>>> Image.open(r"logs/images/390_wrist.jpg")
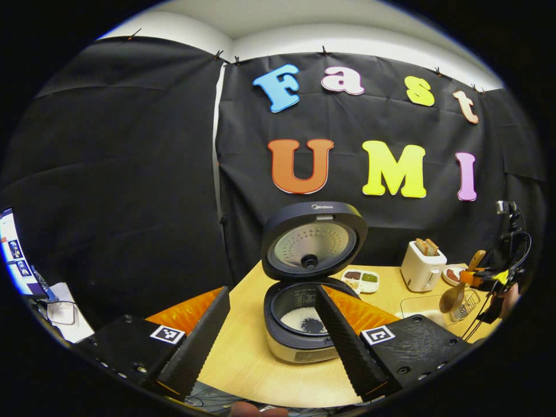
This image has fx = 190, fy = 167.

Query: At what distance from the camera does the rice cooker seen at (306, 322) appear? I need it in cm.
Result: 37.7
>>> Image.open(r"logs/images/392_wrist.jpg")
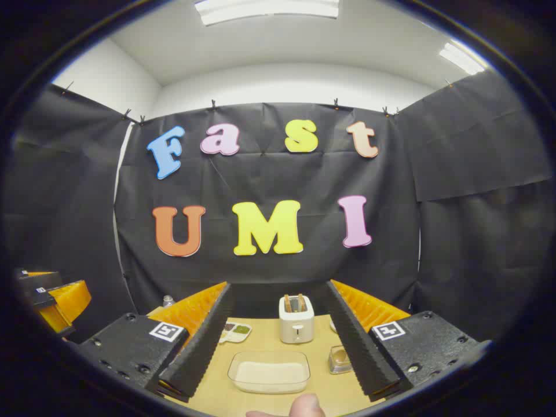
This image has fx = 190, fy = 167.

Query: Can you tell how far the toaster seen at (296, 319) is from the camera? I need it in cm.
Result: 54.6
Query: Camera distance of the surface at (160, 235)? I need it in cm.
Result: 87.6
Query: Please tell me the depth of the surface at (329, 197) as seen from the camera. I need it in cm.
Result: 101.9
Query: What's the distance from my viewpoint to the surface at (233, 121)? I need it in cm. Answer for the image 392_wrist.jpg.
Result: 106.8
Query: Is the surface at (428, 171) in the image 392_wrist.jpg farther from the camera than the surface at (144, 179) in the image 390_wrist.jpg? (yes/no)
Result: Yes.
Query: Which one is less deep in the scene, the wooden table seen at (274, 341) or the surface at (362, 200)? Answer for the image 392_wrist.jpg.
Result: wooden table seen at (274, 341)
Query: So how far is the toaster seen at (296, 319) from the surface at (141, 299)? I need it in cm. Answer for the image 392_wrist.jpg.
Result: 96.1
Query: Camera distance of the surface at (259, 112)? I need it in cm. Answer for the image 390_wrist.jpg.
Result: 88.3
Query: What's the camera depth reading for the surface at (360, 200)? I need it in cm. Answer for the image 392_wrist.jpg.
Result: 99.9
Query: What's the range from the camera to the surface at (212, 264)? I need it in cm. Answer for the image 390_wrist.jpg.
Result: 97.3
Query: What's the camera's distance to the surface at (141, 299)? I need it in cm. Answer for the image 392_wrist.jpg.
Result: 78.5
